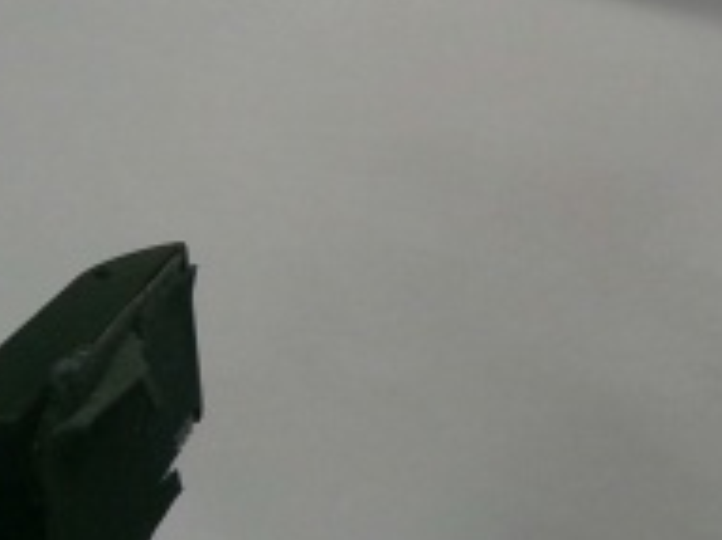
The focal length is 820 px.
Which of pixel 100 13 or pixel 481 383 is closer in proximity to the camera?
pixel 481 383

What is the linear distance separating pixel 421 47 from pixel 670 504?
0.475 ft

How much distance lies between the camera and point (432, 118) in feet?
0.726

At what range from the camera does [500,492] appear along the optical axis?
0.532ft

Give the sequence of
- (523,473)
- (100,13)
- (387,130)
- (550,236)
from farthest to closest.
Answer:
1. (100,13)
2. (387,130)
3. (550,236)
4. (523,473)

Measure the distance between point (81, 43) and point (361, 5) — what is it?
0.089 metres

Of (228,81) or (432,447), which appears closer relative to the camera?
(432,447)

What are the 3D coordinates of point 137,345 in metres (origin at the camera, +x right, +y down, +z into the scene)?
(-0.022, 0.007, 0.084)

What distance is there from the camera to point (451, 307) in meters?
0.188

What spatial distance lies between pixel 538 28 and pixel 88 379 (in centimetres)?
19.4

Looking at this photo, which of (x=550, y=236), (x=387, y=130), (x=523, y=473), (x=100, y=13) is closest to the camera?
(x=523, y=473)

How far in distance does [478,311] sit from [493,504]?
0.044 meters

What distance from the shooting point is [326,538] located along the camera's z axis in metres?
0.163

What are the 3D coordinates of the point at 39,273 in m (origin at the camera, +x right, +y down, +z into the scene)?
(-0.079, 0.001, 0.214)

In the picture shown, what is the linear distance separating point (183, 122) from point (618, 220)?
0.405 ft

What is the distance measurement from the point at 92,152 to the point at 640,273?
5.95 inches

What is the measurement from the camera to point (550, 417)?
0.169m

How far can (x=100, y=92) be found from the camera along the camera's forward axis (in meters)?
0.250

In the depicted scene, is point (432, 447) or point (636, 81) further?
point (636, 81)

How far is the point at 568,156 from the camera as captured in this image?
20.6cm

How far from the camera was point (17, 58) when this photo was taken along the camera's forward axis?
0.871 feet

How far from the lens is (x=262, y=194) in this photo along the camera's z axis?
8.53 inches

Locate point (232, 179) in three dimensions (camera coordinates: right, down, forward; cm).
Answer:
(-3.3, -2.4, 22.1)
